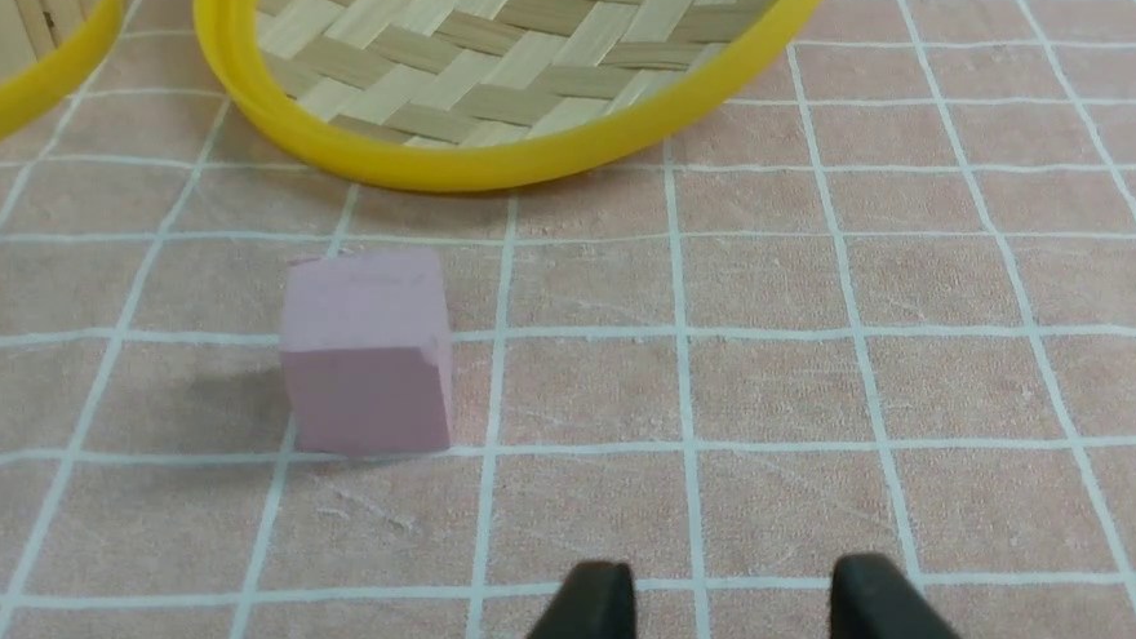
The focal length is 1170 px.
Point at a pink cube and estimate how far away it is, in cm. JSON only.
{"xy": [363, 323], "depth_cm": 26.4}
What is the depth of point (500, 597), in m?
0.253
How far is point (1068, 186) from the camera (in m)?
0.367
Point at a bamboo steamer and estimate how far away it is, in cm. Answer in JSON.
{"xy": [478, 16], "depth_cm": 40.6}
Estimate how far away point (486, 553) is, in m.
0.261
